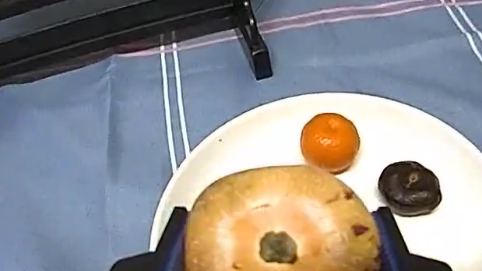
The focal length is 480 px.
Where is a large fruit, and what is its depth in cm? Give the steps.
Position in the image: (281, 246)
Edge pixels: (184, 253), (378, 253)
Span in pixels = 378 − 184 = 194 px
Physical span ≈ 4.3 cm
Depth = focal length × physical span / span in pixels = 480 × 4.3 / 194 = 10.6 cm
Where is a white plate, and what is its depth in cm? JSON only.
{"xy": [472, 232], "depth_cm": 32.1}
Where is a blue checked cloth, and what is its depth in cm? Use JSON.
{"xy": [455, 17], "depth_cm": 48.5}
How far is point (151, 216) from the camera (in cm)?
35.1
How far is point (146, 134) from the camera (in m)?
0.413
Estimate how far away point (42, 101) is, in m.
0.442
